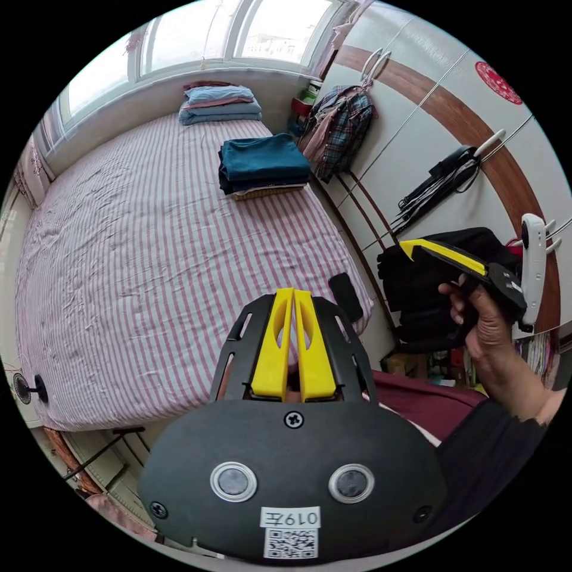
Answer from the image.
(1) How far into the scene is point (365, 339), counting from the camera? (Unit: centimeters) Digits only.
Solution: 125.9
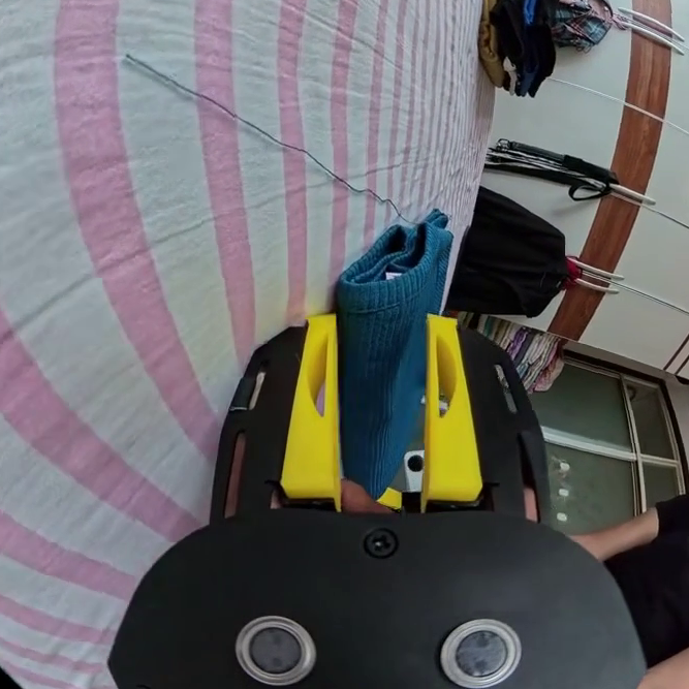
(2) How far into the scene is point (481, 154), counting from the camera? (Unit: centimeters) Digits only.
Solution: 70.3
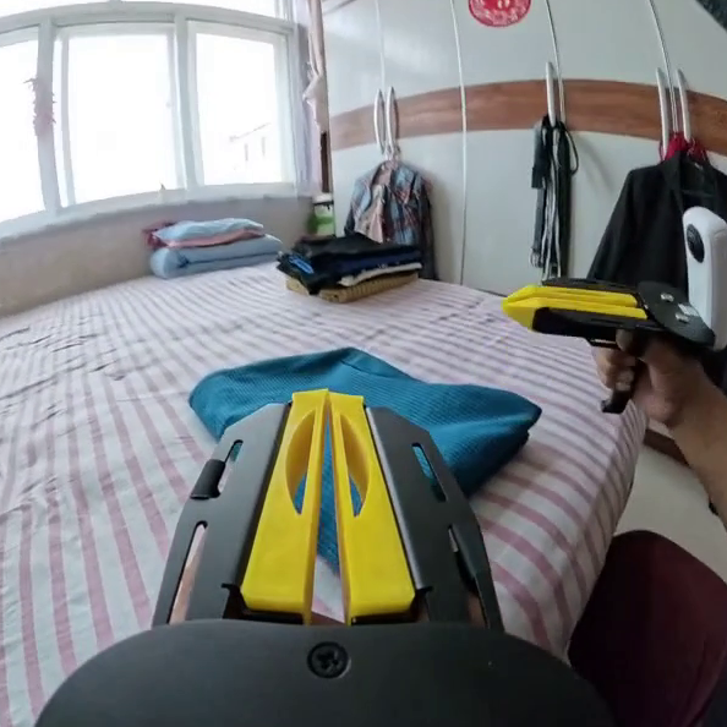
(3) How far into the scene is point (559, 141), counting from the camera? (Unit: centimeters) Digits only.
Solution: 122.8
